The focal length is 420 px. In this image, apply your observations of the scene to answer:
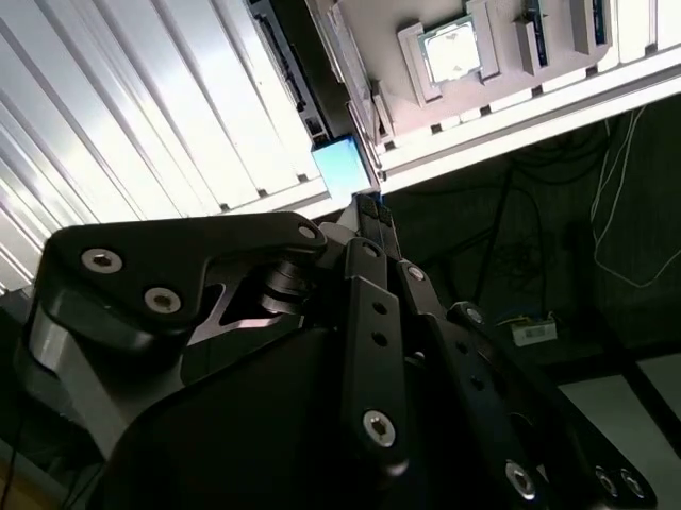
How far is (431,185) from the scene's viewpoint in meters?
1.251

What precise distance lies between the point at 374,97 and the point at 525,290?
52.20 inches

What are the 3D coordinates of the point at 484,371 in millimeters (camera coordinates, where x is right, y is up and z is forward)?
(32, -26, 91)

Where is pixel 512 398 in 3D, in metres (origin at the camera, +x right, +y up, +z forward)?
(0.042, -0.036, 0.102)

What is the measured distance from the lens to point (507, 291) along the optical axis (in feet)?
4.730

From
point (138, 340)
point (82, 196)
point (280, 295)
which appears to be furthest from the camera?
point (82, 196)

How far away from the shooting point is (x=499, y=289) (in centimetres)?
143.7

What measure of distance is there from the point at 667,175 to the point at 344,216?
1.452 m

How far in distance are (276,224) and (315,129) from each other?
0.301ft

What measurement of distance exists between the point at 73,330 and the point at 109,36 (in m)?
0.324

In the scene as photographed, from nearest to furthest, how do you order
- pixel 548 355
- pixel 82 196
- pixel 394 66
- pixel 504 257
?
pixel 394 66 < pixel 82 196 < pixel 504 257 < pixel 548 355

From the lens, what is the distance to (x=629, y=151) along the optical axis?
118.6 cm

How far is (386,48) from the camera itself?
299 mm

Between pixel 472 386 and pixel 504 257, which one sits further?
pixel 504 257

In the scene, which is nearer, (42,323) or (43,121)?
(42,323)

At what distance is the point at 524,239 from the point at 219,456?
1418mm

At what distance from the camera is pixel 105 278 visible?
70 millimetres

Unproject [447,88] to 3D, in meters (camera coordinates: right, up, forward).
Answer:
(0.080, 0.122, 0.310)

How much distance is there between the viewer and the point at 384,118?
0.963 feet

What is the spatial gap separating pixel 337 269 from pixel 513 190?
126.4 cm

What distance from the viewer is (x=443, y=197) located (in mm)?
1268

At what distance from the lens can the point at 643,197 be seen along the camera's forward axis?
125.9 cm

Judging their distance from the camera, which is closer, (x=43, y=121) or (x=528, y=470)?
(x=528, y=470)
